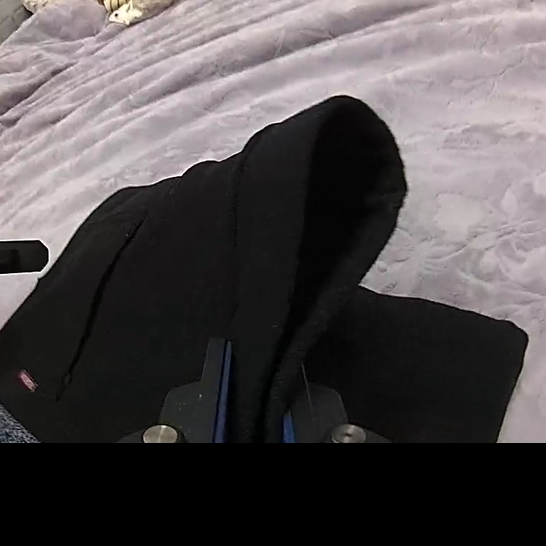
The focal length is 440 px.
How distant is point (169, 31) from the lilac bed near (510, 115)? About 22.9 inches.
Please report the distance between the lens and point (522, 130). About 10.2 inches.
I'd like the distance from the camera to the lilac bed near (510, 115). About 10.7 inches.
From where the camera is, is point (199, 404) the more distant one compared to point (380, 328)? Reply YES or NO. NO.
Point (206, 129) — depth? About 16.1 inches.
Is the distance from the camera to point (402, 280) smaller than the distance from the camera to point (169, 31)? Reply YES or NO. YES.
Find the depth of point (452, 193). About 9.8 inches.
